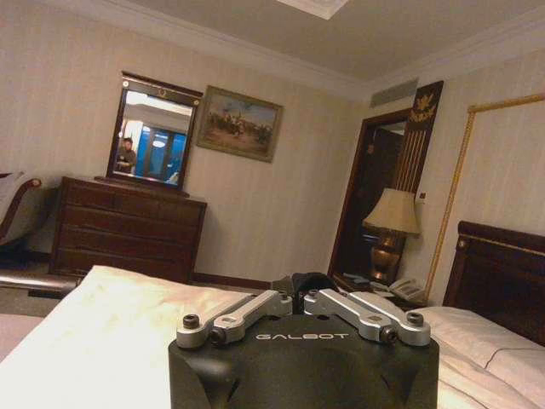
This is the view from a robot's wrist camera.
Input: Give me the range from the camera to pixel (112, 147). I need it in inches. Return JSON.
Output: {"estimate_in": 118.3}
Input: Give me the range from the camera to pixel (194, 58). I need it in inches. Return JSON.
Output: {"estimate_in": 123.6}
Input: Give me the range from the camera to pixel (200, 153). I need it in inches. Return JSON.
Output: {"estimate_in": 128.8}
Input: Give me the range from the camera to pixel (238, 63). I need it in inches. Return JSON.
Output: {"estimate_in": 128.1}
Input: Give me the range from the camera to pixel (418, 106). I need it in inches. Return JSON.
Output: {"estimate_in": 109.7}
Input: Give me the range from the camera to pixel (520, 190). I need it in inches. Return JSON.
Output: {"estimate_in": 73.2}
